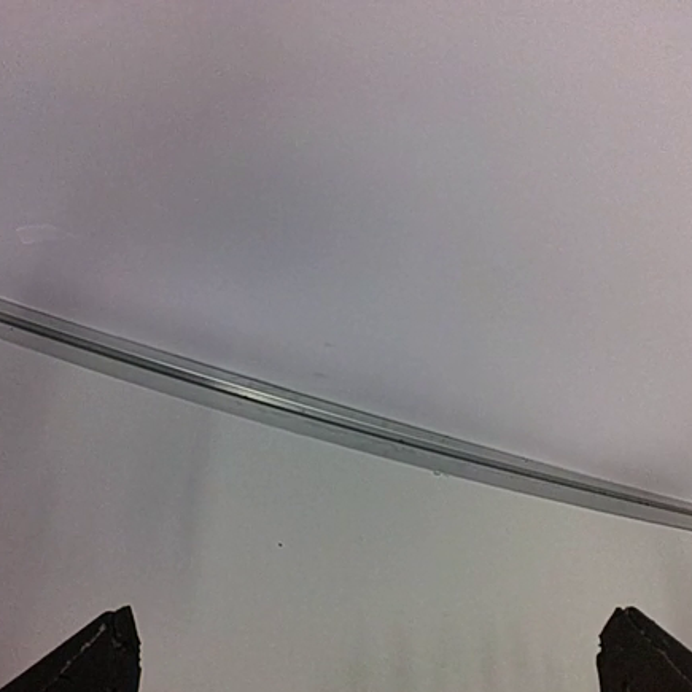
fingertips to the metal rail seen at [182, 377] along approach axis (centimeters) = 27.0
hand lateral shift for the metal rail seen at [182, 377] (centimeters) = left: 13.3
